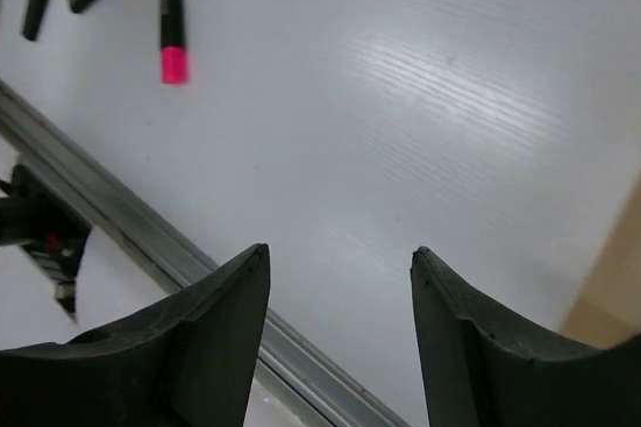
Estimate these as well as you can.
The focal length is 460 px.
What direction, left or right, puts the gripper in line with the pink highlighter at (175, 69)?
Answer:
Left.
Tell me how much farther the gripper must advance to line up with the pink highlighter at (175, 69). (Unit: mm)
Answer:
Looks like 303 millimetres.
